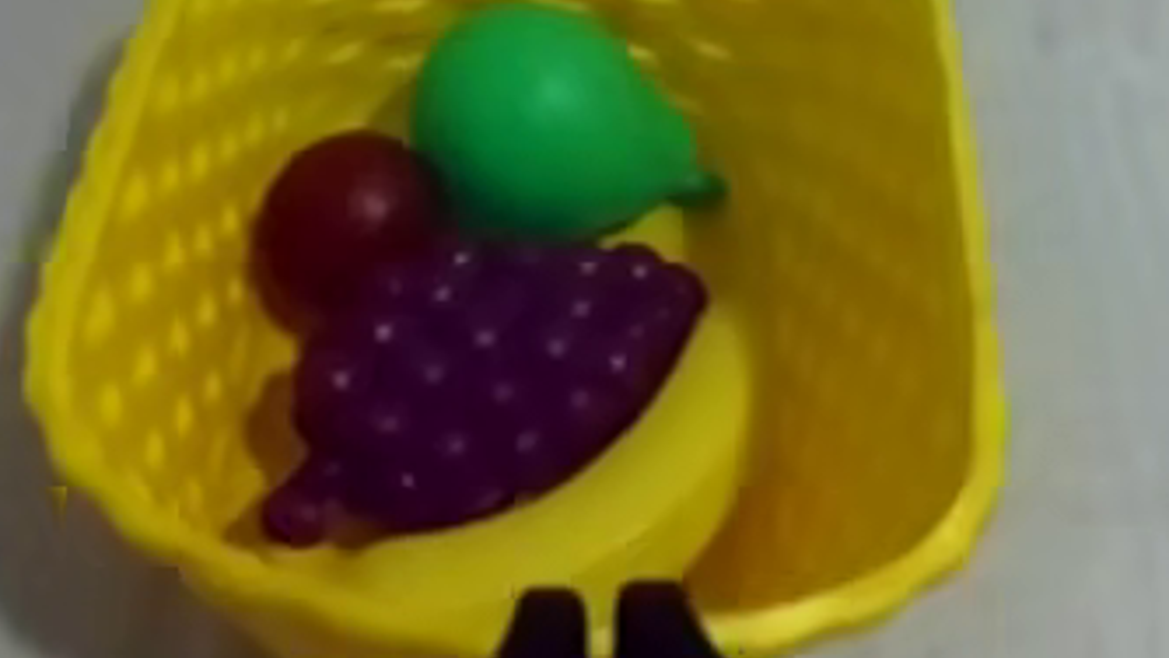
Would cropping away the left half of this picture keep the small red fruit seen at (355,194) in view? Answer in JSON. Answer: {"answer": "no"}
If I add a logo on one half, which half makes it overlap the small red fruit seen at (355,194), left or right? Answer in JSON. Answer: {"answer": "left"}
